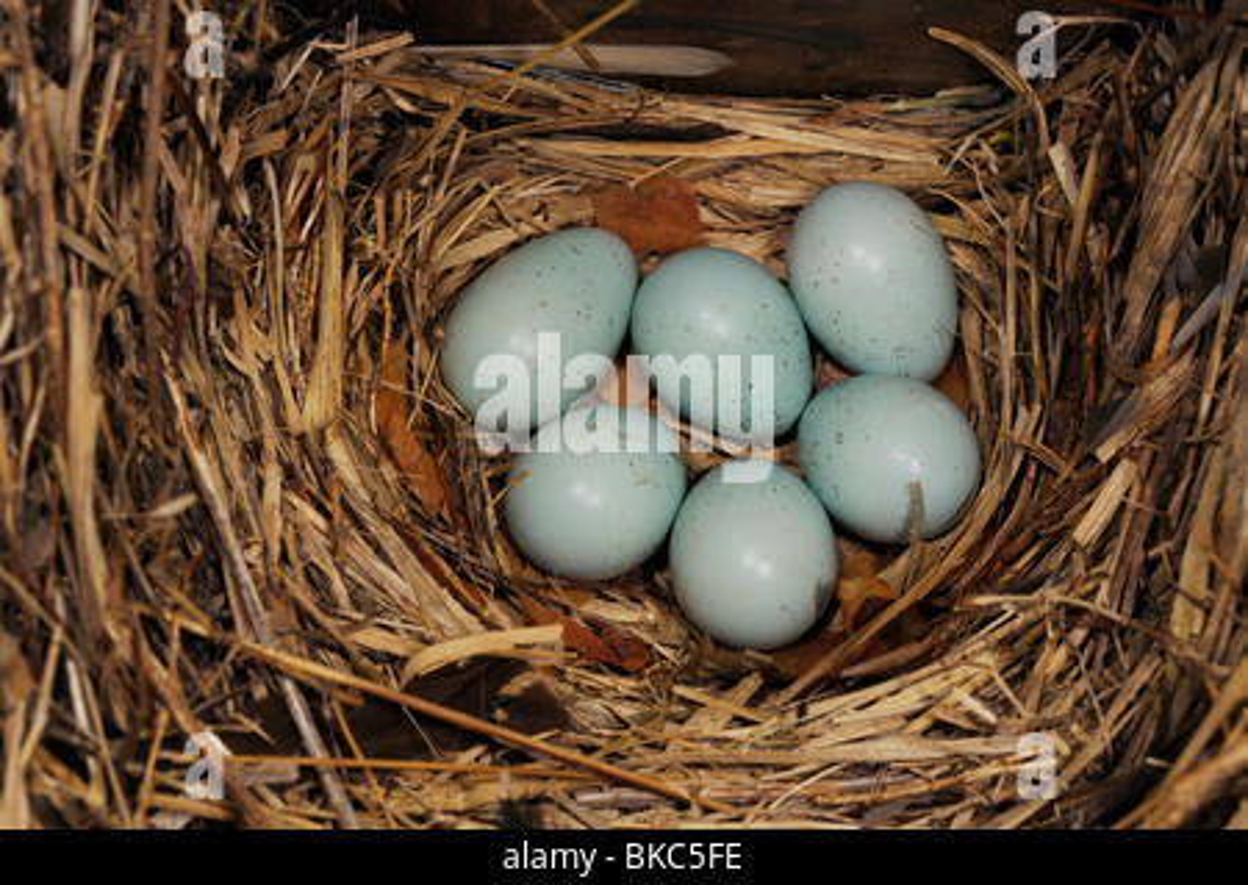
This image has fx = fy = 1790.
Give me the longest visible dimension of the pale blue egg at column 539, row 328.
1.1 inches

narrower than 3.6 inches, the clutch of eggs? (yes/no)
yes

To pick up the pale blue egg at column 539, row 328, how wide is it across?
0.8 inches

Give me the range from the camera to the pale blue egg at column 539, row 328.
8.8 inches

